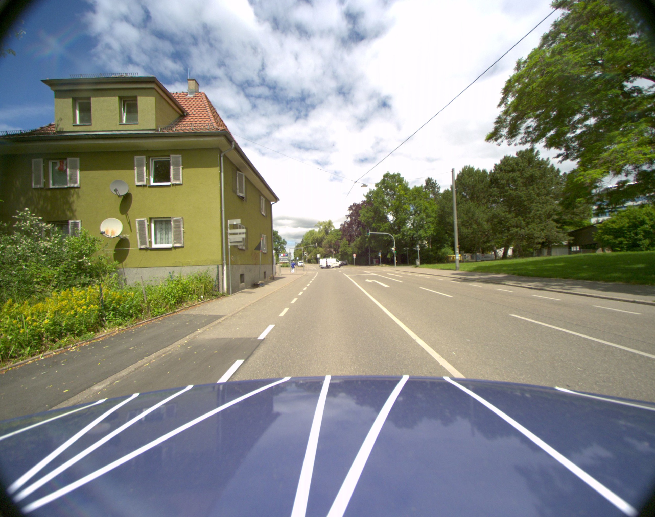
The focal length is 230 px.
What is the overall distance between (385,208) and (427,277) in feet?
110

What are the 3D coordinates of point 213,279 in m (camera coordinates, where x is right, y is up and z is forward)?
(-4.95, -0.78, 9.86)

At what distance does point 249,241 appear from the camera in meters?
13.6

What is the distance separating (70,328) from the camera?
4.50 m

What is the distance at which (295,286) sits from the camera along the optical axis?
50.0ft

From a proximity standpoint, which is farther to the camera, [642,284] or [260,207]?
[260,207]

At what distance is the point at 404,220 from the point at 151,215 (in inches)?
1556

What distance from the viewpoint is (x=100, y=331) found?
5116 mm

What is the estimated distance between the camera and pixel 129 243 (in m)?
9.95

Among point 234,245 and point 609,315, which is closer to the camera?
point 609,315

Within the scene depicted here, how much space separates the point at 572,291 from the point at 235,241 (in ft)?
47.0

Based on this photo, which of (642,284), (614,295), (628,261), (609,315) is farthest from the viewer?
(628,261)

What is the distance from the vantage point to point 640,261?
15368 millimetres

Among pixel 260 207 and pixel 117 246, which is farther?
pixel 260 207

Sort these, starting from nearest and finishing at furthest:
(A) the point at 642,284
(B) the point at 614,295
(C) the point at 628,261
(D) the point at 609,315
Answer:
1. (D) the point at 609,315
2. (B) the point at 614,295
3. (A) the point at 642,284
4. (C) the point at 628,261

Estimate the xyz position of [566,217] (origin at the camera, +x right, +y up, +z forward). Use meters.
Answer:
(37.92, 6.97, 36.73)

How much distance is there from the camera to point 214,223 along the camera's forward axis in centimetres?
995

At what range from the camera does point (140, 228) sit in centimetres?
989

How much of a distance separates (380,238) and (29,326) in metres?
46.7

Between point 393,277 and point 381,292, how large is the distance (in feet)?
28.8

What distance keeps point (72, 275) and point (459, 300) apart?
1269 cm

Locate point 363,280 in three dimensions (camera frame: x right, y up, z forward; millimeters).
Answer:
(2648, -1470, 17617)

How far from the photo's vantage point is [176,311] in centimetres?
739
